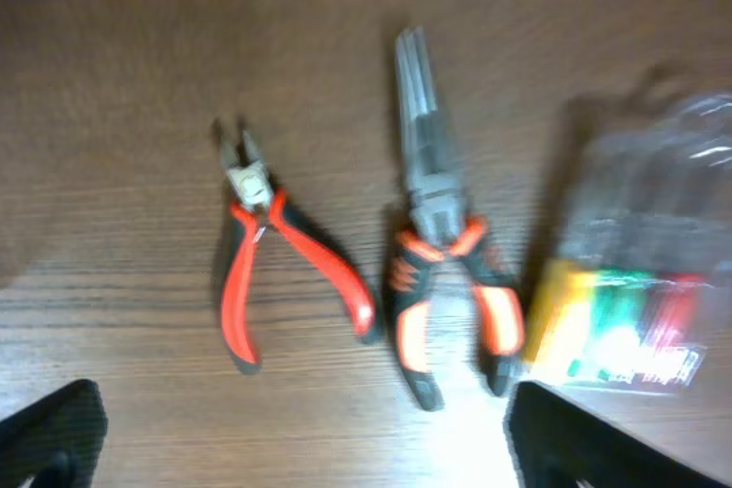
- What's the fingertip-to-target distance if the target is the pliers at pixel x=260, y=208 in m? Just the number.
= 0.100
